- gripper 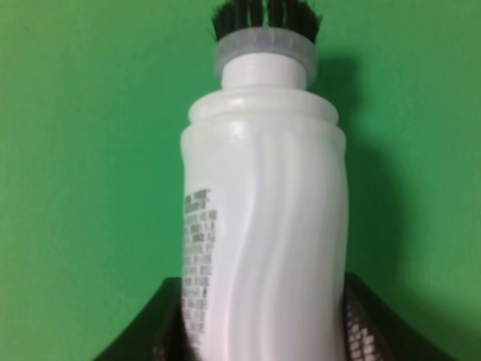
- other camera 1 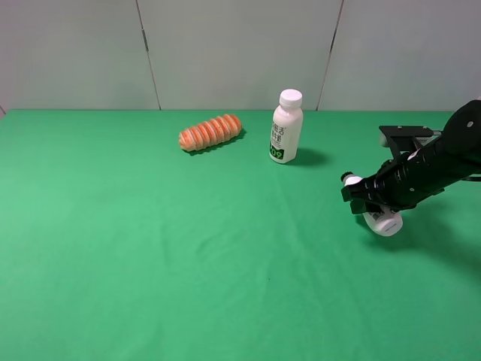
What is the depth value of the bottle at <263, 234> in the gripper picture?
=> 0.090 meters
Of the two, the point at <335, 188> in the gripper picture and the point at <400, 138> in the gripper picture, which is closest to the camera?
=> The point at <335, 188> in the gripper picture
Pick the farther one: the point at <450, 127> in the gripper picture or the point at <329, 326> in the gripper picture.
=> The point at <450, 127> in the gripper picture
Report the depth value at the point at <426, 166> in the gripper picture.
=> 0.130 meters
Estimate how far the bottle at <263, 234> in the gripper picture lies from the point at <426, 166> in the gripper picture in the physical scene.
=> 0.064 meters
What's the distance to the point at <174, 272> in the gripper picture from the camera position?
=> 0.136 meters
